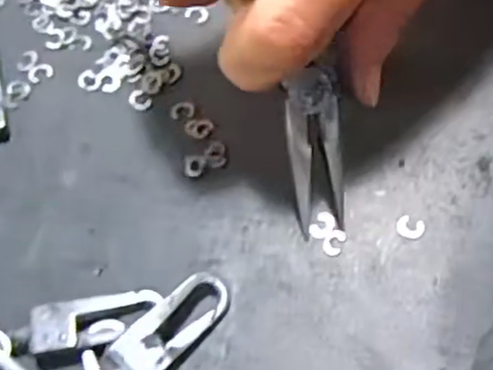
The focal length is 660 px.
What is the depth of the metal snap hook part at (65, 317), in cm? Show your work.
Opposite edges: (29, 322), (162, 299)
Physical size ≈ 4.0 cm
Apparent size = √((162 - 29)² + (322 - 299)²) = 135 px
Depth = focal length · physical size / apparent size = 660 · 4.0 / 135 = 19.6 cm
